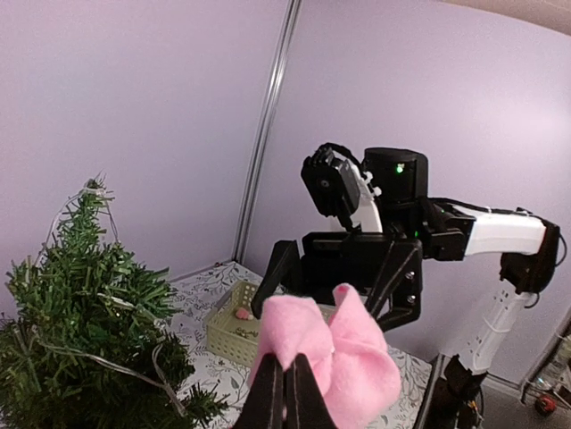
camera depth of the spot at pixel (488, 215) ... 13in
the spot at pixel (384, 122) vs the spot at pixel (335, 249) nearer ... the spot at pixel (335, 249)
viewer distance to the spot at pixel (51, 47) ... 15in
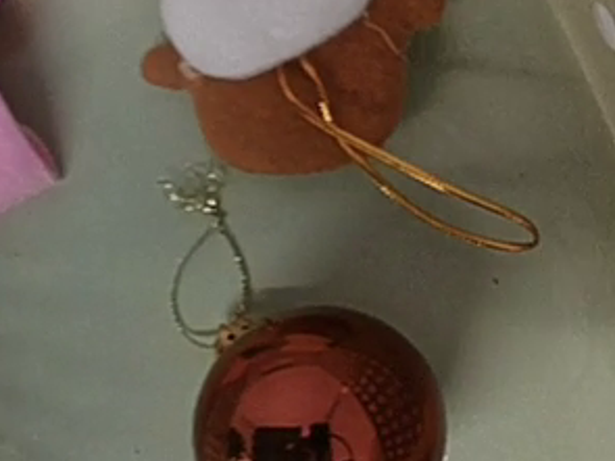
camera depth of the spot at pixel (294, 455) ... 5in
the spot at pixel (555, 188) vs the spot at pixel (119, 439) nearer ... the spot at pixel (555, 188)
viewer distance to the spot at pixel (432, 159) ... 6in
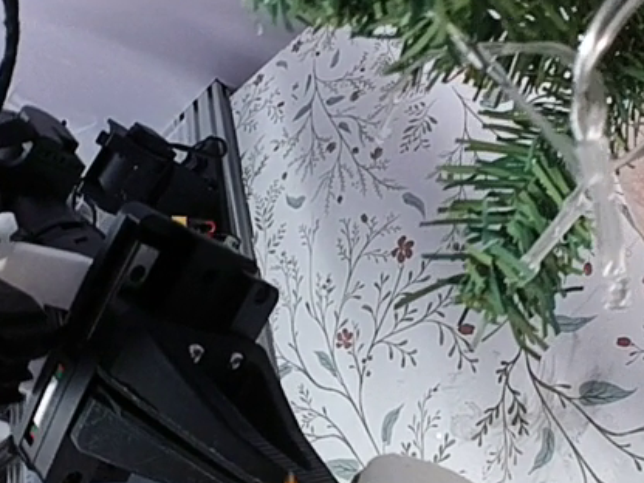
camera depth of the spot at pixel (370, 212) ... 16in
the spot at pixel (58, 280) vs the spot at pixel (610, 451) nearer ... the spot at pixel (58, 280)
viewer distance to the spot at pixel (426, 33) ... 3in
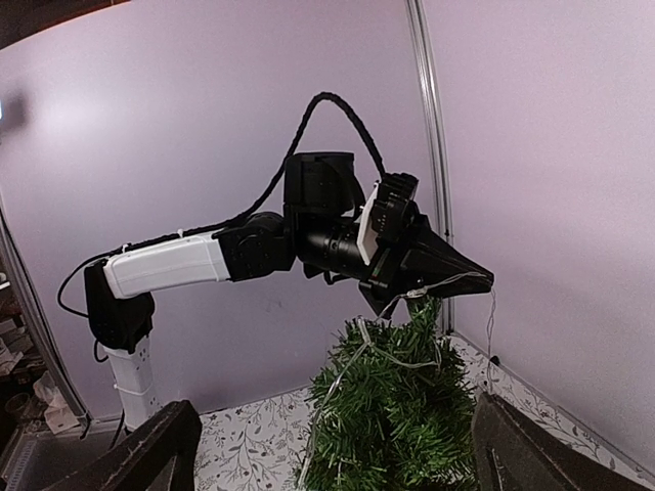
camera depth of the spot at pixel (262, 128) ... 27in
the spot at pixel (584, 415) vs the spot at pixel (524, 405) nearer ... the spot at pixel (584, 415)
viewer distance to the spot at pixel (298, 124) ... 28in
